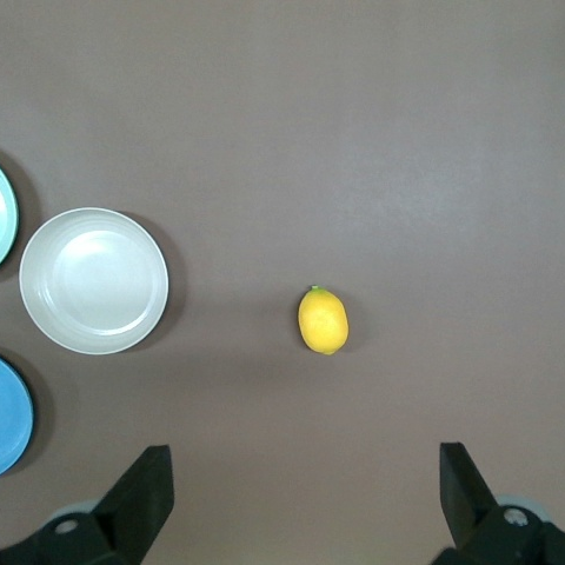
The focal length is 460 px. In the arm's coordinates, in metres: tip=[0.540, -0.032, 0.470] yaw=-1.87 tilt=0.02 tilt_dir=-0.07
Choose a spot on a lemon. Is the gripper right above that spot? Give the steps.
Lemon: at (323, 318)
Where the gripper would land: (327, 299)
Gap right in the picture ~ -0.006 m
Gap up in the picture ~ -0.023 m
Picture right, in the arm's axes = (cos(yaw), sin(yaw)) = (cos(-1.87), sin(-1.87)) = (-0.295, -0.956)
Picture up, in the arm's axes = (-sin(yaw), cos(yaw)) = (0.956, -0.295)
Move = gap right * picture right + gap up * picture up = -0.006 * (-0.295, -0.956) + (-0.023) * (0.956, -0.295) = (-0.020, 0.013) m
Goal = tip + move = (0.540, -0.032) + (-0.020, 0.013) = (0.520, -0.019) m
Length of the move = sqrt((-0.020)**2 + 0.013**2) = 0.024 m
Lined up (within 0.02 m)? 0.024 >= 0.02, so no
